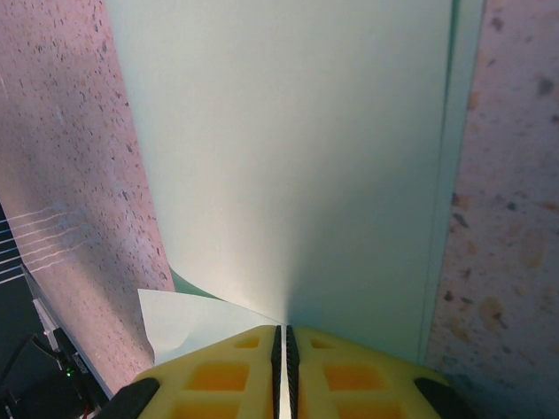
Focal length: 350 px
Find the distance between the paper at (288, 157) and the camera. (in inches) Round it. 3 inches
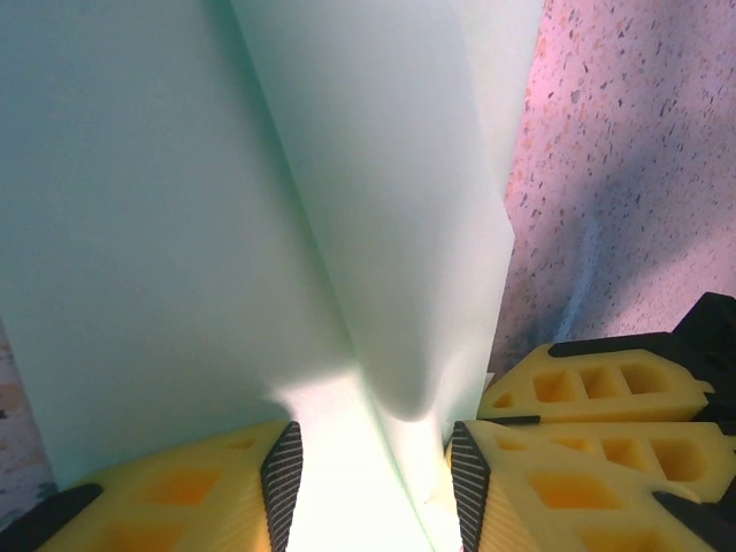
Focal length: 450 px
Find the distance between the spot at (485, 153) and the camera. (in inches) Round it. 4 inches
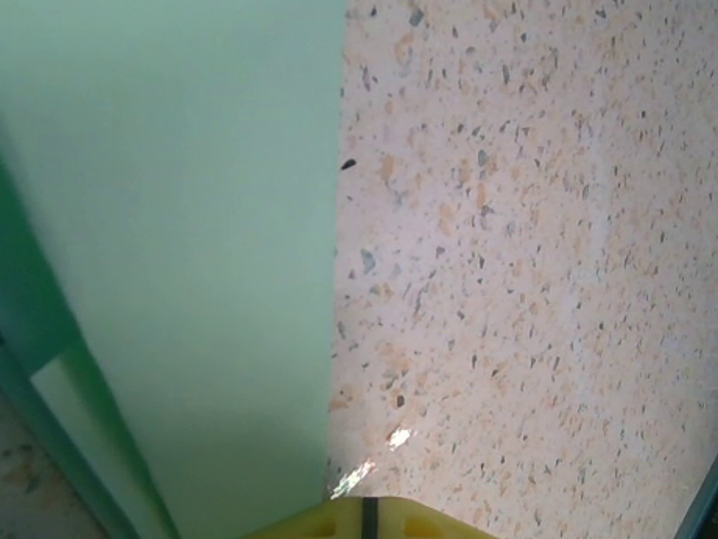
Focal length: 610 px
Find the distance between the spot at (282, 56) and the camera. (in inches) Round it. 3 inches
